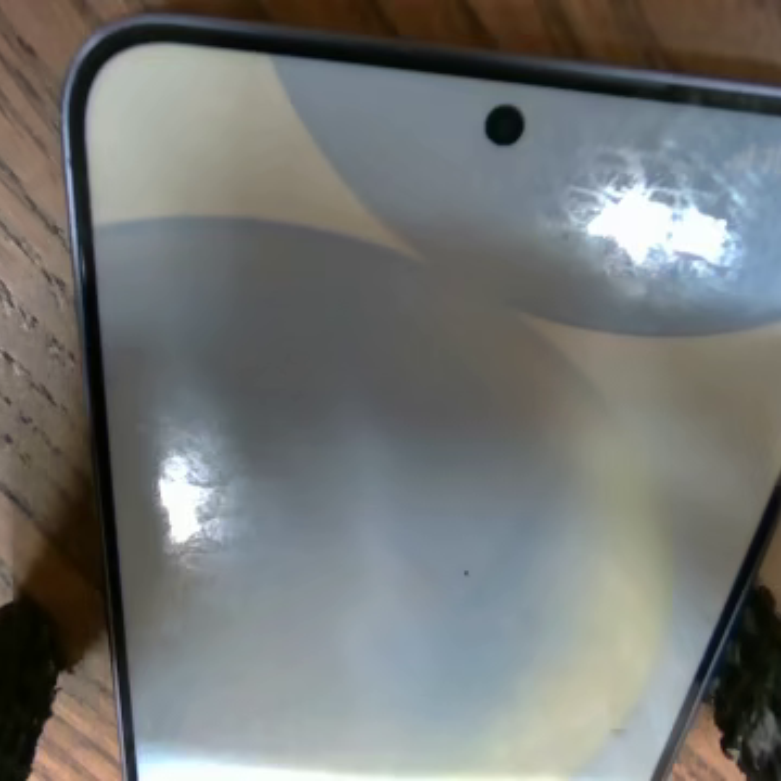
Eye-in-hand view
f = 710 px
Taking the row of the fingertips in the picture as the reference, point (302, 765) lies below it.
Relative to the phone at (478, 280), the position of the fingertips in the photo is lower.
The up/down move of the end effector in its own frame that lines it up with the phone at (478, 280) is 2.0 inches up.
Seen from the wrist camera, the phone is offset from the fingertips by 0.4 inches to the right.
